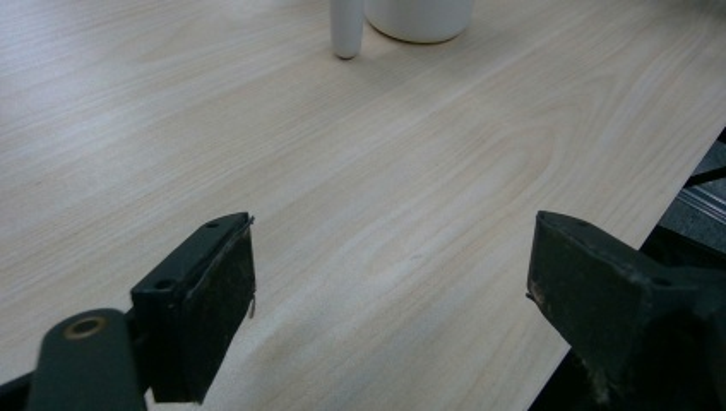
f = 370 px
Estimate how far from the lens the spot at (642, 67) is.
Depth: 238 millimetres.
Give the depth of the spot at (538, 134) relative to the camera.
Close to 192 millimetres.
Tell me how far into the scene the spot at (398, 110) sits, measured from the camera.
About 195 millimetres from the camera.
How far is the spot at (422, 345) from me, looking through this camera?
124 millimetres, roughly.
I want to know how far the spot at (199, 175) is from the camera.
I'd say 160 millimetres.
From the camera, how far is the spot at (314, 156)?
Its depth is about 171 millimetres.
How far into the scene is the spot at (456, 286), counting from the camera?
Somewhere near 137 millimetres.
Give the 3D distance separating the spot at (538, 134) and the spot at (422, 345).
Approximately 129 millimetres.
